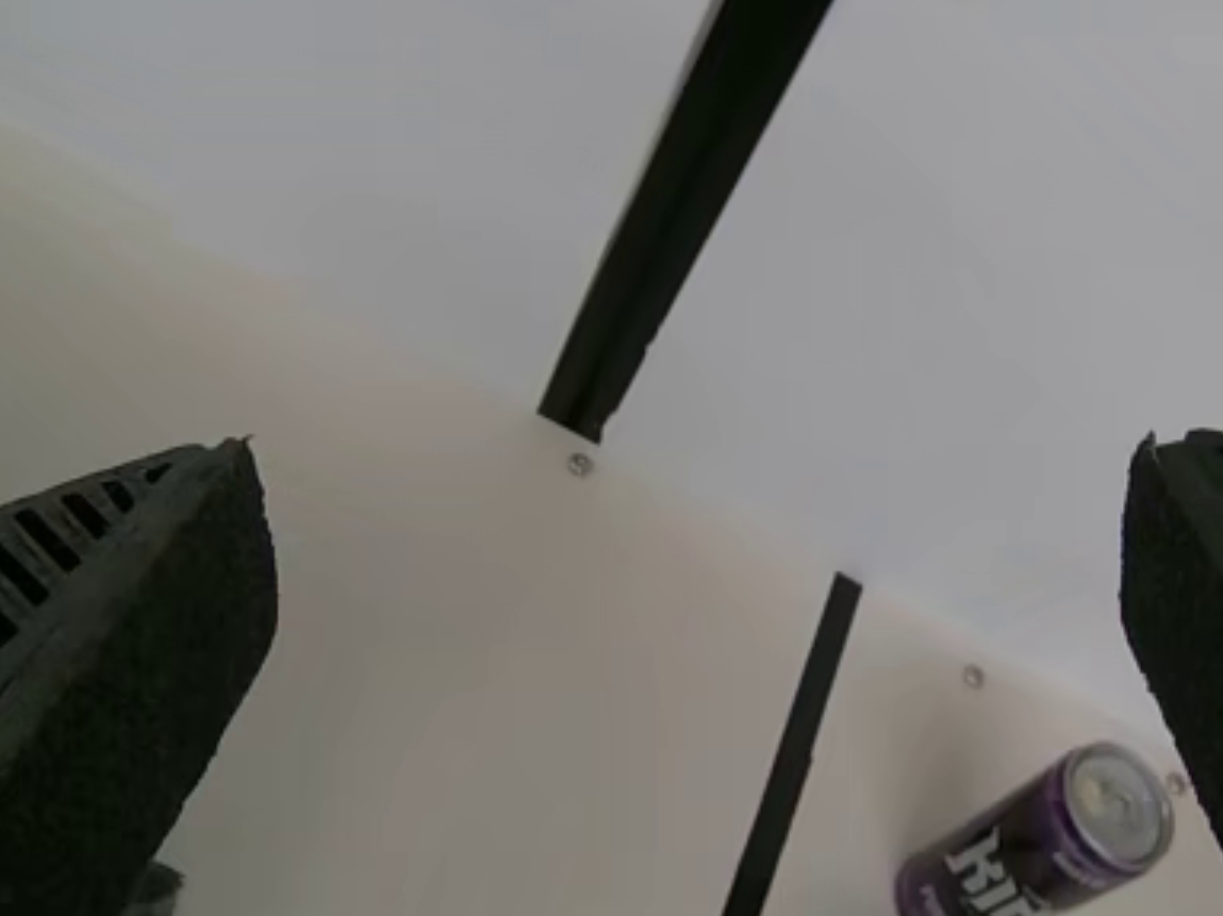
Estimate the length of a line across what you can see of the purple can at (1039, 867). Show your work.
Physical size: about 5.1 cm
Endpoints: (1005, 798), (1061, 910)
Size in pixels = sqrt((1061 - 1005)^2 + (910 - 798)^2) = 125 px
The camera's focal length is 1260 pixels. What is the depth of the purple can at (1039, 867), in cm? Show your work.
Distance = focal length * physical size / size in pixels = 1260 * 5.1 / 125 = 51.4 cm
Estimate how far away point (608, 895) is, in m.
0.571
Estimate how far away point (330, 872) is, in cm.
52.9
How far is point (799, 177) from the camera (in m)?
0.552
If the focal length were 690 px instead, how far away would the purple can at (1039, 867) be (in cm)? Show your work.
Distance = focal length * physical size / size in pixels = 690 * 5.1 / 125 = 28.2 cm
